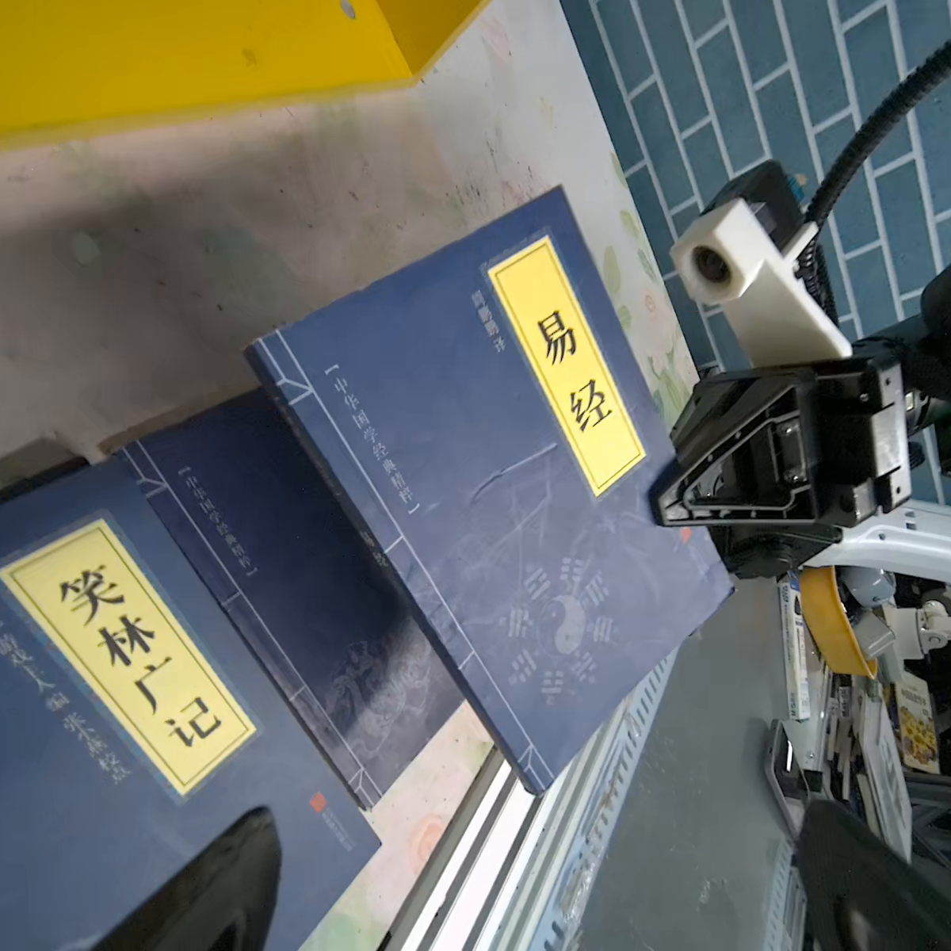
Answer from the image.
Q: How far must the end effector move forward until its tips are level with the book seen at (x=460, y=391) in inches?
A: Approximately 4.8 in.
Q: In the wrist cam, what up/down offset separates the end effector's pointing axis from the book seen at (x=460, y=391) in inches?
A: 1.6 in up in the wrist view.
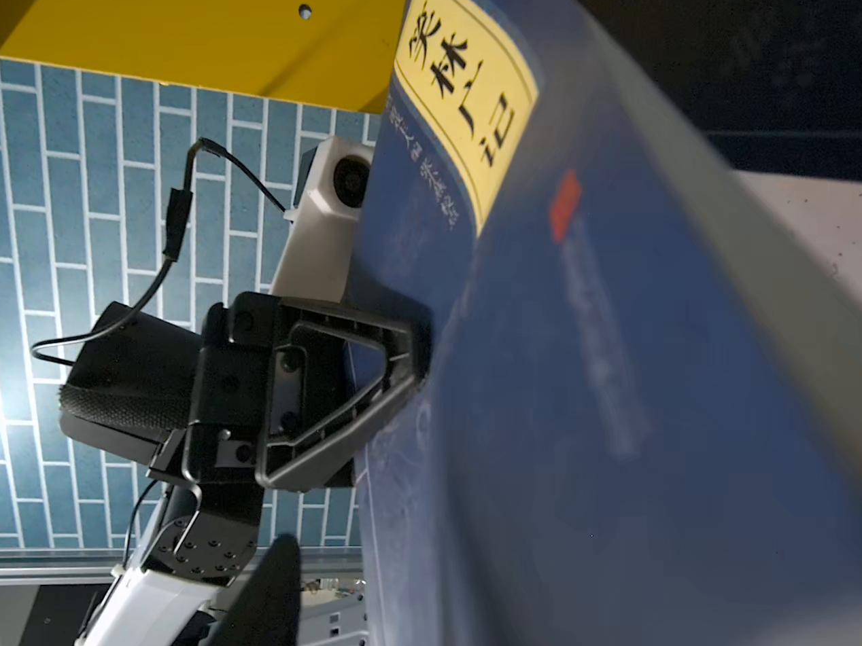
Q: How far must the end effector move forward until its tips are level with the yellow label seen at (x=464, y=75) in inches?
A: Approximately 2.2 in.
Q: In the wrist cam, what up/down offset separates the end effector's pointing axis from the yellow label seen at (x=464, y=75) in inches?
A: 3.2 in up in the wrist view.
